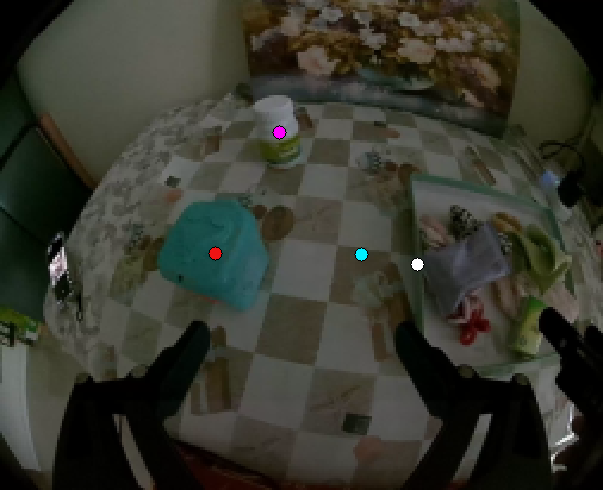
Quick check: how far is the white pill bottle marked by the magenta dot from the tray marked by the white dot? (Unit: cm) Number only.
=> 23.0
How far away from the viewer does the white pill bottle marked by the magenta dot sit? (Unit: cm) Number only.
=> 26.5
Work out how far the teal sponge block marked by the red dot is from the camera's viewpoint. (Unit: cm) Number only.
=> 17.3
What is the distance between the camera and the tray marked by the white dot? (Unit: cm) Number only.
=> 22.3
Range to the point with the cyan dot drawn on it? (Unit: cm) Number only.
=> 25.3
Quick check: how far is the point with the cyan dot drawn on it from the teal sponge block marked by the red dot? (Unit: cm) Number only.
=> 15.7
